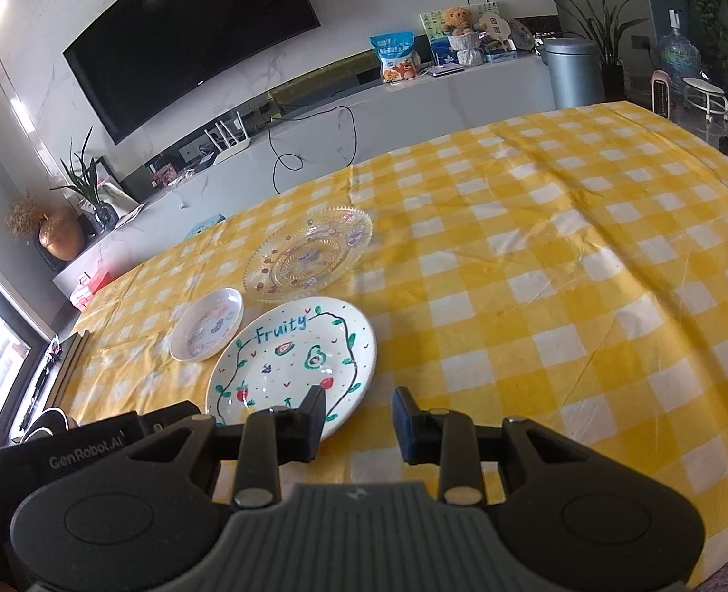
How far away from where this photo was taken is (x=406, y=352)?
24.6 cm

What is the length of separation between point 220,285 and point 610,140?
542mm

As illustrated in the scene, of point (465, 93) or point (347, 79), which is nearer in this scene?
point (465, 93)

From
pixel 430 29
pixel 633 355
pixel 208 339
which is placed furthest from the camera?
pixel 430 29

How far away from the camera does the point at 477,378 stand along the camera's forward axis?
21.2 centimetres

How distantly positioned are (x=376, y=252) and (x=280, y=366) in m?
0.14

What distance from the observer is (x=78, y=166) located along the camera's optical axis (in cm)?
148.0

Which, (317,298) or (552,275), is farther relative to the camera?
(317,298)

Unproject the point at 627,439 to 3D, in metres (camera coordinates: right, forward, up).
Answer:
(0.146, 0.145, -0.077)

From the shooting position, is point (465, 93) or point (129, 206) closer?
point (465, 93)

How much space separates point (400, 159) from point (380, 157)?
0.04m

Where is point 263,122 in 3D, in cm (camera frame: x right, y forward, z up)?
(-49.1, 155.6, 85.5)

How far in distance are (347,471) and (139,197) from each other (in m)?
2.18

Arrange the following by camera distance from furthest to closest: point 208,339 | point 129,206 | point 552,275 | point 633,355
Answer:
point 129,206
point 208,339
point 552,275
point 633,355

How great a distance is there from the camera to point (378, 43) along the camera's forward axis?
1.34 metres

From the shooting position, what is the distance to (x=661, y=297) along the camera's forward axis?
188 millimetres

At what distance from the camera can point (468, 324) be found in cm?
24.5

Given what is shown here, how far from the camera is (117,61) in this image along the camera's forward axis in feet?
3.73

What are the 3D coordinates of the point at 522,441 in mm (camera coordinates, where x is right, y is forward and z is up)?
(38, 74, -34)

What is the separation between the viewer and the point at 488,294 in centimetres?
25.7

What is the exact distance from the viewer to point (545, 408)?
18.0 centimetres

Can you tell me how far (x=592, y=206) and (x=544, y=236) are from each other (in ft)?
0.23

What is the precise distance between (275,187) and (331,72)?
64.2cm
